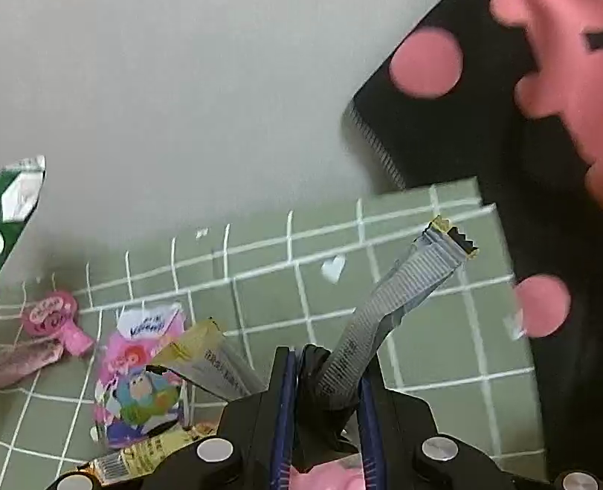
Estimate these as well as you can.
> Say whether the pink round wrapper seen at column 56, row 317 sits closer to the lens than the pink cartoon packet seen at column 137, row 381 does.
no
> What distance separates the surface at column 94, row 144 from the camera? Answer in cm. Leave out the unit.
31.1
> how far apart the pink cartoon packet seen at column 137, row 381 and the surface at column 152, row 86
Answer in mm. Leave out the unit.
195
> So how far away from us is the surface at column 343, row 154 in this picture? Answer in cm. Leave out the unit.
31.1
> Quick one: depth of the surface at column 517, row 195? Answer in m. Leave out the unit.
0.260
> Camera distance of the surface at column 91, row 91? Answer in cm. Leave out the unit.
28.5
